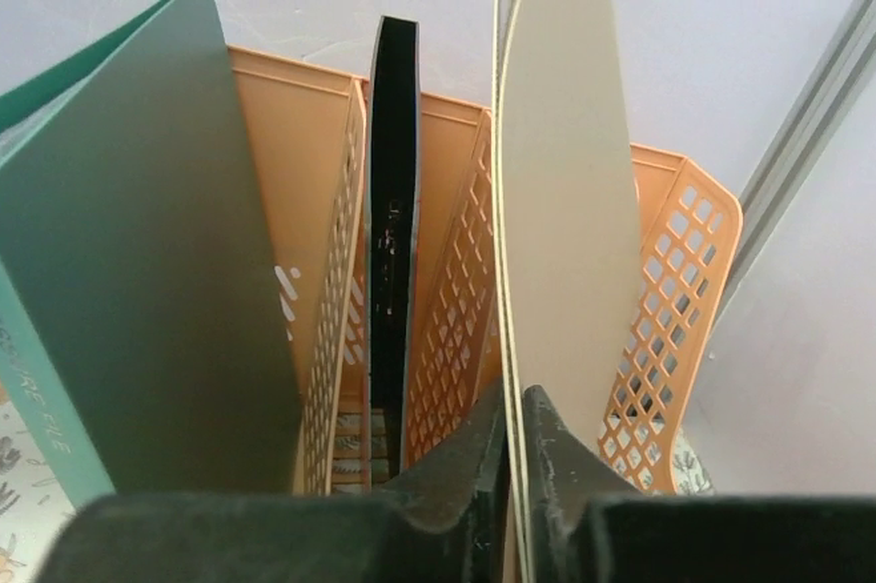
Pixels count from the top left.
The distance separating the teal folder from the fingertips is 11 cm.
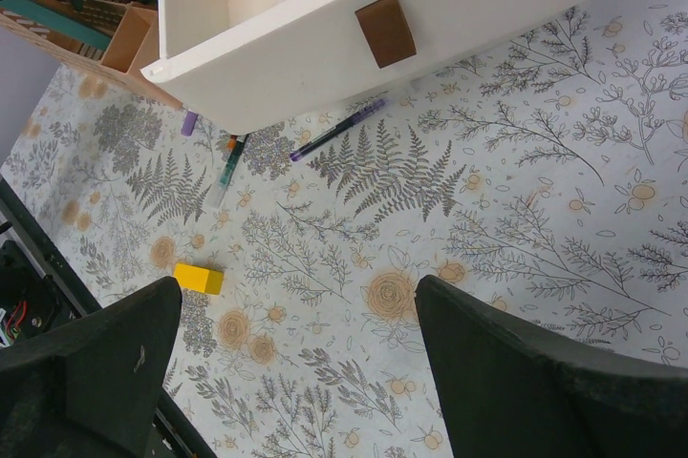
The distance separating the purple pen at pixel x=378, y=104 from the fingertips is 32 cm.
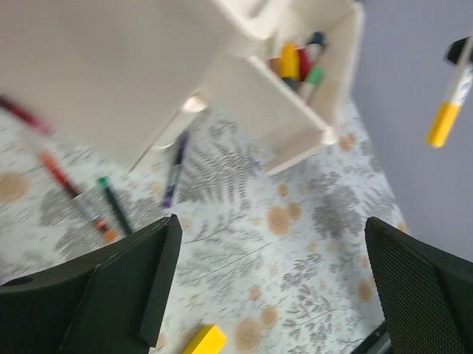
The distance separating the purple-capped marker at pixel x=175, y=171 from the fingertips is 29 cm.
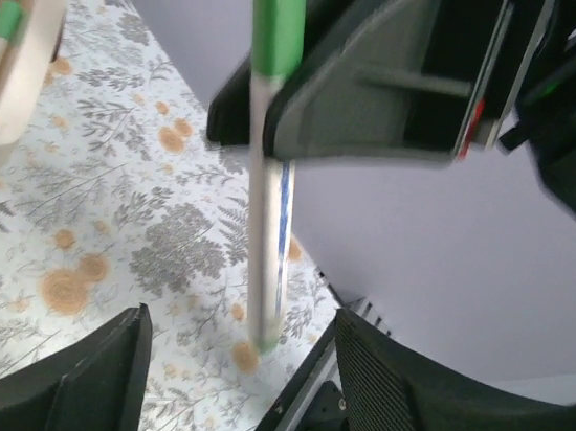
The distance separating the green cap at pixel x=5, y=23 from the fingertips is 24 cm.
